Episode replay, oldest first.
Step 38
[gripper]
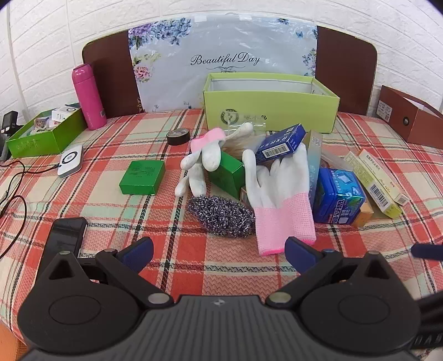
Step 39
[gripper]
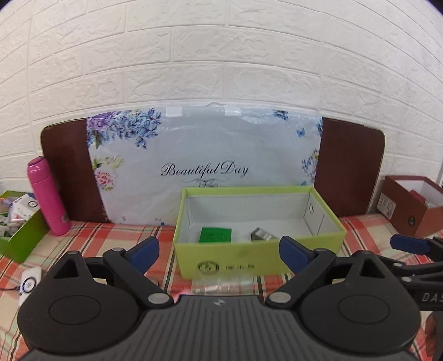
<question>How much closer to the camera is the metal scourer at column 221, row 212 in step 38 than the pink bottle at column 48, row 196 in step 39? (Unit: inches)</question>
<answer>5.0 inches</answer>
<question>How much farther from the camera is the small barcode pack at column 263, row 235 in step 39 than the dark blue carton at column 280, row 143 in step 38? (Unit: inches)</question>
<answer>5.3 inches</answer>
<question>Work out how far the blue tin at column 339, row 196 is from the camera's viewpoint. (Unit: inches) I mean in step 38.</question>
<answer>about 8.2 inches</answer>
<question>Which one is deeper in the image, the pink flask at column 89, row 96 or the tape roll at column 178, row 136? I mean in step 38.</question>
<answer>the pink flask</answer>
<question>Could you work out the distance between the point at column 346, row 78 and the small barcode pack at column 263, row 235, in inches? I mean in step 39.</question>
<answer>about 15.3 inches</answer>
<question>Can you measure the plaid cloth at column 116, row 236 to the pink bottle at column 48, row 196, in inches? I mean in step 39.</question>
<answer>about 7.8 inches</answer>
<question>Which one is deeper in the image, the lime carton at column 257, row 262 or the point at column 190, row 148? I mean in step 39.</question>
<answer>the point at column 190, row 148</answer>
